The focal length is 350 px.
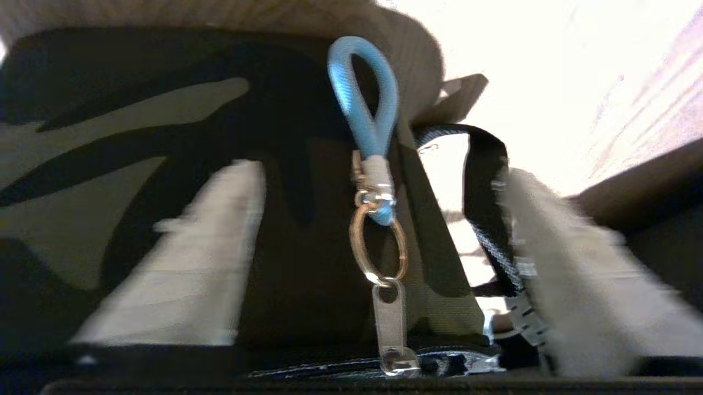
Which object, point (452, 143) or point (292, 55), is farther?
point (452, 143)

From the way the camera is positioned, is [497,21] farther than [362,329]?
Yes

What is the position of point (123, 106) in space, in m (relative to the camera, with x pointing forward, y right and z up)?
(0.154, -0.100, 0.040)

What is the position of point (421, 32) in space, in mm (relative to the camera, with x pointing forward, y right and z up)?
(206, 40, 97)

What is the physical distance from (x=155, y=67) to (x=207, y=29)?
0.039 meters

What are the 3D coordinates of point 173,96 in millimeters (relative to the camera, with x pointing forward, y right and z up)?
(161, -82, 46)

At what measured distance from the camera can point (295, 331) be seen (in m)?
0.115

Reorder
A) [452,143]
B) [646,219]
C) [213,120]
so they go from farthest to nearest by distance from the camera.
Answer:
[646,219]
[452,143]
[213,120]

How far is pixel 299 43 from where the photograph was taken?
192 mm

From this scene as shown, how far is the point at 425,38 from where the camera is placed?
208 mm

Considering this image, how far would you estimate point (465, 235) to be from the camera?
1.314 feet

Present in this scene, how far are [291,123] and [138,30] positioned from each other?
0.098 m

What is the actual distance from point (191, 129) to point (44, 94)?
6.5 centimetres

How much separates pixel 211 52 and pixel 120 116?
5.5 centimetres

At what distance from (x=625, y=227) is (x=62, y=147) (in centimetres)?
49.5

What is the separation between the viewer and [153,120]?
15.2 cm

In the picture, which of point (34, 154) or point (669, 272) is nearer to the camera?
point (34, 154)

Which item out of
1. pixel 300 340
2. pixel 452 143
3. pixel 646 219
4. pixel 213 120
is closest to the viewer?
pixel 300 340

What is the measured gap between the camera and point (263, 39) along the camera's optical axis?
7.46 inches

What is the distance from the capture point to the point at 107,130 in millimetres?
146

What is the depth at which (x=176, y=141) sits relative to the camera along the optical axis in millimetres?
148

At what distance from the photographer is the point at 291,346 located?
0.367 ft

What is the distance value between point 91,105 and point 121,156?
0.033 m
